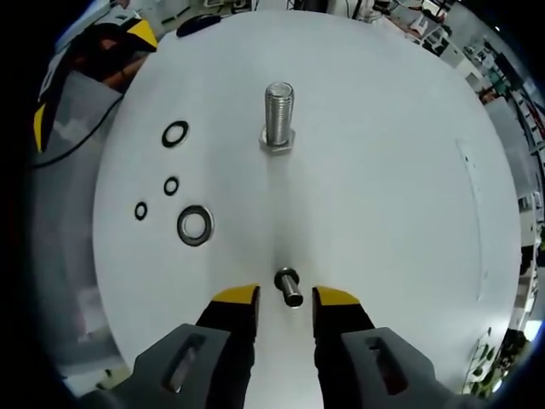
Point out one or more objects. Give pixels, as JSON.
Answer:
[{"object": "small bolt", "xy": [289, 289]}]

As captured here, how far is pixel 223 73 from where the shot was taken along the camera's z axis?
18.0 cm

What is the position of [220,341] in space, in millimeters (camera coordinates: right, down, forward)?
(-22, 50, 52)

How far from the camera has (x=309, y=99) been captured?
6.82 inches

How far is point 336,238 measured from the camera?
0.15 meters

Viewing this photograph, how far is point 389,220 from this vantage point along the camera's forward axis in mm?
150

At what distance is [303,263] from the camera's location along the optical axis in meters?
0.14

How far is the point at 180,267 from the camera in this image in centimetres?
13.6

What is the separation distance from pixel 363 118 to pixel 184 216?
0.693 ft

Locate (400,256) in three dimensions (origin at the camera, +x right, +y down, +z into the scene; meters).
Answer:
(0.119, 0.047, 0.144)

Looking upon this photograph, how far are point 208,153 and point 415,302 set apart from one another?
0.27m

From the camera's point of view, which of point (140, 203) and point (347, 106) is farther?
point (347, 106)

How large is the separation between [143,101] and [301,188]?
0.26m

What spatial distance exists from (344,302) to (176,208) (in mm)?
150

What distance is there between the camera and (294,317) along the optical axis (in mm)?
132

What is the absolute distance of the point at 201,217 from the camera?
144 mm

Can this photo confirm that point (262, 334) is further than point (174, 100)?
No
